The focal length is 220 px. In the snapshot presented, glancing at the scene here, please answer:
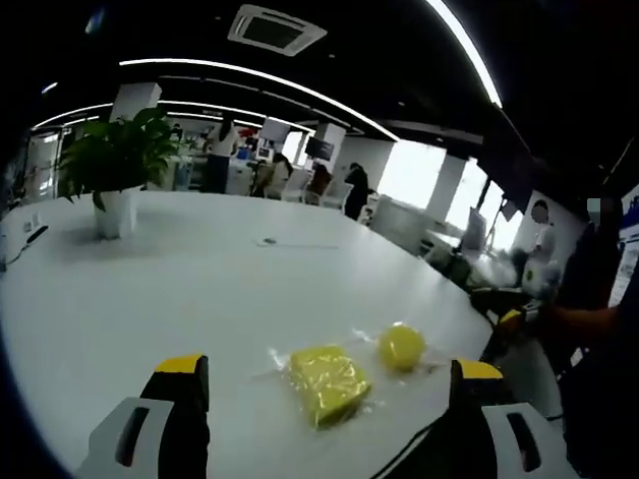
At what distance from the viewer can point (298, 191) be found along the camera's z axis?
9.331 ft

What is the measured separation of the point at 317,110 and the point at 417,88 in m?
2.96

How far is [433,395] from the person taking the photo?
0.783 feet

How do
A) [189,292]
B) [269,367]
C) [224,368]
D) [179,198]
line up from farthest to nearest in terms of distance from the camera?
1. [179,198]
2. [189,292]
3. [269,367]
4. [224,368]

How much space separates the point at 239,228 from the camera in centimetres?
62.4

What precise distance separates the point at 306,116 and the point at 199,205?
21.523 ft

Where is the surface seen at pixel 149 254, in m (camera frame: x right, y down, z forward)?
(-0.360, 0.022, 0.348)

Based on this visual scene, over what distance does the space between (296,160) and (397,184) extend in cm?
300.6

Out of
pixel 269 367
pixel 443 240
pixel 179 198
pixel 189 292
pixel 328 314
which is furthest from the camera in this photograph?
pixel 443 240

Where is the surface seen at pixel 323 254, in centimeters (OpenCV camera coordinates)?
(1.0, 4.5, 62.6)

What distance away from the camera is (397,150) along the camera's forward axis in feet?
16.13

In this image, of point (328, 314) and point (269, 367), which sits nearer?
point (269, 367)

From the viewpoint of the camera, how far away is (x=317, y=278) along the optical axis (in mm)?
493

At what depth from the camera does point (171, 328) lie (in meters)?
0.23

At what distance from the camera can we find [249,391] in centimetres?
19.5

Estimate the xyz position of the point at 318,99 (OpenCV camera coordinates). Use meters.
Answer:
(-0.051, -3.312, 4.282)

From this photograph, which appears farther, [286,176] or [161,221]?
[286,176]

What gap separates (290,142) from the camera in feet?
20.87

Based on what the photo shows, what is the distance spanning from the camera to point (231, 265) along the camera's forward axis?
0.43 meters

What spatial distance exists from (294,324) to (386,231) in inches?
56.09

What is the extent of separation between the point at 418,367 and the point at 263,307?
0.29m

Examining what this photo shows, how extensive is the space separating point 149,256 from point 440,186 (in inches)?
193.51
